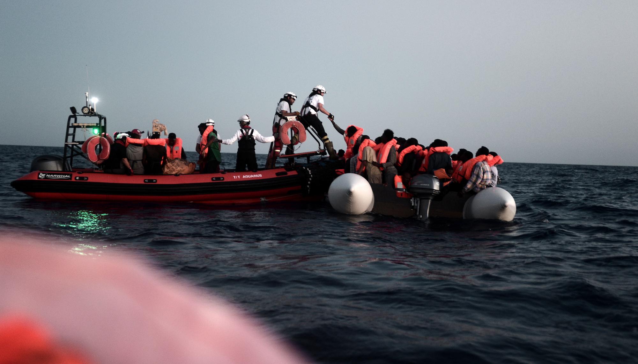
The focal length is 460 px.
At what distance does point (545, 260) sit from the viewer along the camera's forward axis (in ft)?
21.0

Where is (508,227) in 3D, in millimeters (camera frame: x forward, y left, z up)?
(9195, -3763, -897)

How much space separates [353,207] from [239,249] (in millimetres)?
4004

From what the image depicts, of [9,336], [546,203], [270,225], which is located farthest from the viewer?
[546,203]

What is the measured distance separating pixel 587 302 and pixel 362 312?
2282 mm

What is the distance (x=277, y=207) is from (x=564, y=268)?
22.9ft

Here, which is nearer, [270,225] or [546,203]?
[270,225]

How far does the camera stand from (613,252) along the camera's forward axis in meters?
7.06

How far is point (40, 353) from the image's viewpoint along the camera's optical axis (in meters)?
1.38

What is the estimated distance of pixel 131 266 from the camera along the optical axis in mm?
5457

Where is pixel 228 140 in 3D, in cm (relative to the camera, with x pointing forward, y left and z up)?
(1159, 225, 104)

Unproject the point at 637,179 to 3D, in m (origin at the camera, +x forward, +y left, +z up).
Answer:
(40.38, -27.70, 0.22)

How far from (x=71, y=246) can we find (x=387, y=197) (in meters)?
6.54

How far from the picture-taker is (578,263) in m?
6.32

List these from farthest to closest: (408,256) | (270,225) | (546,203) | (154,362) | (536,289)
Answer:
1. (546,203)
2. (270,225)
3. (408,256)
4. (536,289)
5. (154,362)

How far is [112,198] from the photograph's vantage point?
10.8 metres

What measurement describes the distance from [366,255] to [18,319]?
199 inches

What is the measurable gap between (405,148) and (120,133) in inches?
278

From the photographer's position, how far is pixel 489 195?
9.15 m

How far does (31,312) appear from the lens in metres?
1.67

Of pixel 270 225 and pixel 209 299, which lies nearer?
pixel 209 299

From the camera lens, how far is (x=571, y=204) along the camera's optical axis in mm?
14812

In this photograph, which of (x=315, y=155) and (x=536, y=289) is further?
(x=315, y=155)
